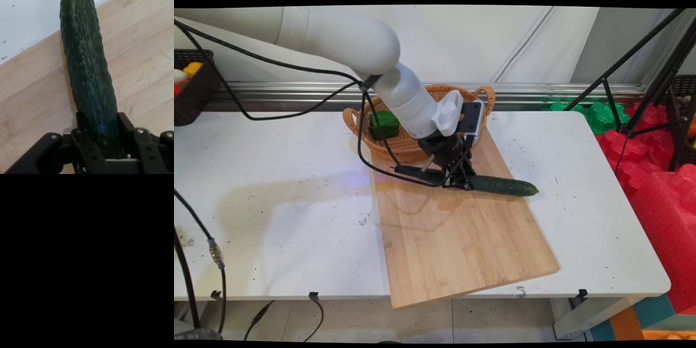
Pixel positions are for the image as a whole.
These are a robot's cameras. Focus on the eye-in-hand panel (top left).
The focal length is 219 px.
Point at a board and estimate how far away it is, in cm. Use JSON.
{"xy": [16, 105], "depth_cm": 27.8}
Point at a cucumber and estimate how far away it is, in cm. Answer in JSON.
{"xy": [89, 72], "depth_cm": 17.2}
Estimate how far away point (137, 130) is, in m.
0.138
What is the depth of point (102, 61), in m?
0.178
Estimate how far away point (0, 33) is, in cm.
32.1
